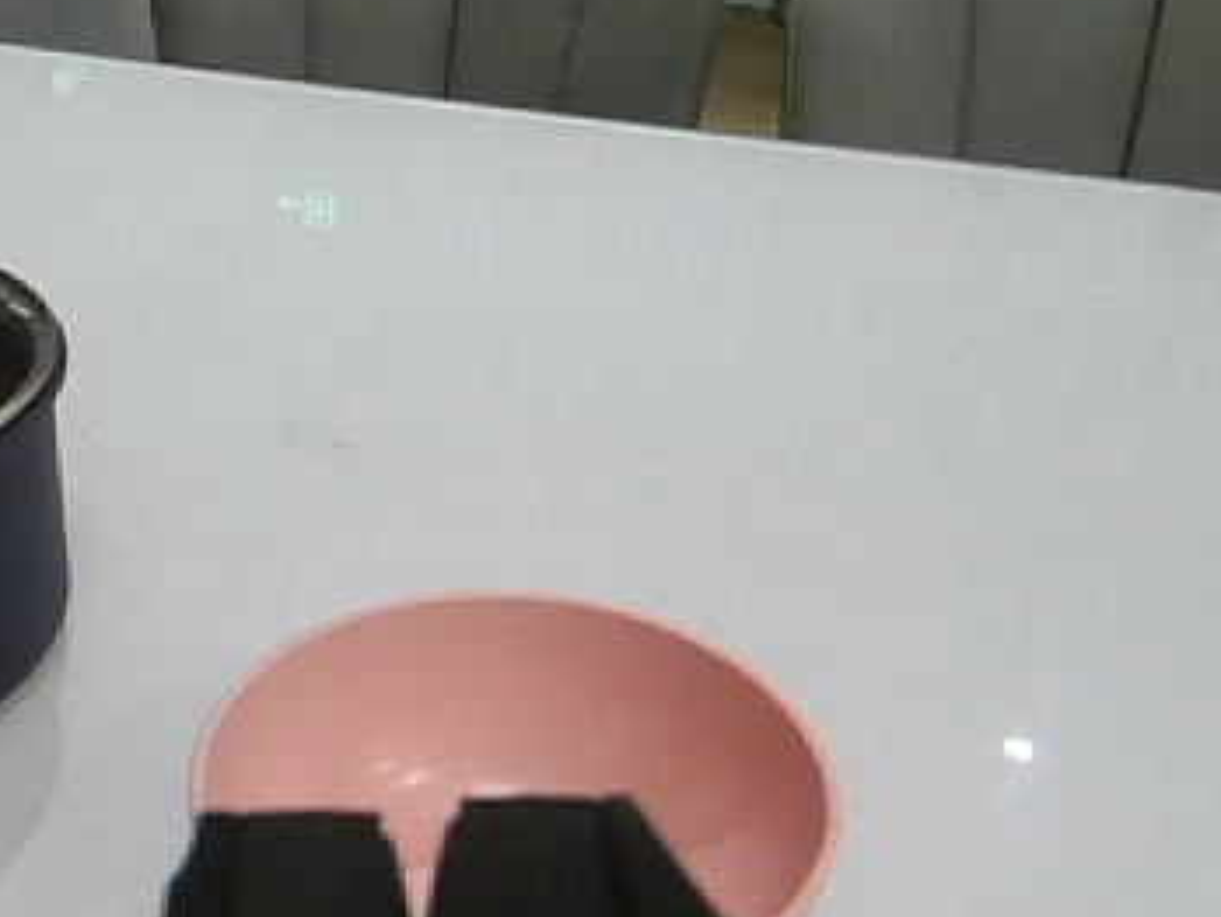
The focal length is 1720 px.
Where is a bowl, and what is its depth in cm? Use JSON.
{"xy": [414, 705], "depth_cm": 41.4}
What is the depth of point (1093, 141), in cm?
124.3
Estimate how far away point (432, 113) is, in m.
0.95
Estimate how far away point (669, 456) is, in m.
0.60
